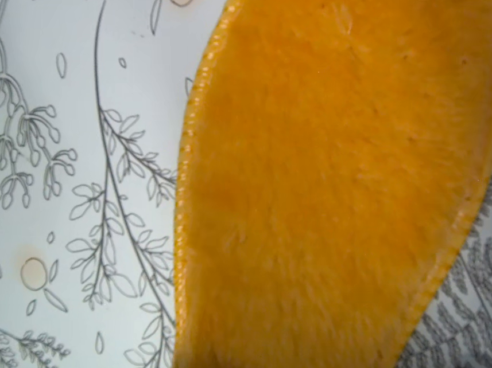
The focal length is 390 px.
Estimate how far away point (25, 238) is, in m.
0.115
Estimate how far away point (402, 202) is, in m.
0.095
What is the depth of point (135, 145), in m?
0.109
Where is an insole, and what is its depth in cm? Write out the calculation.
Location: (350, 94)
Edge pixels: (181, 147), (482, 193)
Apparent span = √((482 − 181)² + (193 − 147)²) = 304 px
Actual span ≈ 7.8 cm
Depth = focal length × actual span / apparent span = 390 × 7.8 / 304 = 10.0 cm
